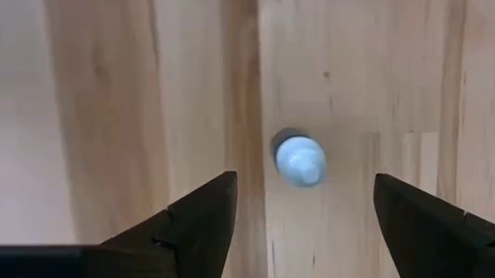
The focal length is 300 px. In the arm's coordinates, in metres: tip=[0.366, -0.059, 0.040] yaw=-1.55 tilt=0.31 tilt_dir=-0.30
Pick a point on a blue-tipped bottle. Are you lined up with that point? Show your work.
Blue-tipped bottle: at (297, 151)
Spot straight below the gripper: (312, 189)
Error right in the image ≈ -0.005 m
Error up in the image ≈ 0.014 m
Image right, in the arm's axes = (cos(yaw), sin(yaw)) = (cos(-1.55), sin(-1.55)) = (0.021, -1.000)
Image up, in the arm's axes = (-sin(yaw), cos(yaw)) = (1.000, 0.021)
Move = error right * image right + error up * image up = -0.005 * (0.021, -1.000) + 0.014 * (1.000, 0.021) = (0.014, 0.005) m
Target = tip + move = (0.366, -0.059) + (0.014, 0.005) = (0.380, -0.054) m
Distance to move = sqrt(0.014^2 + 0.005^2) = 0.015 m
Lined up (within 0.02 m)? 0.015 < 0.02, so yes
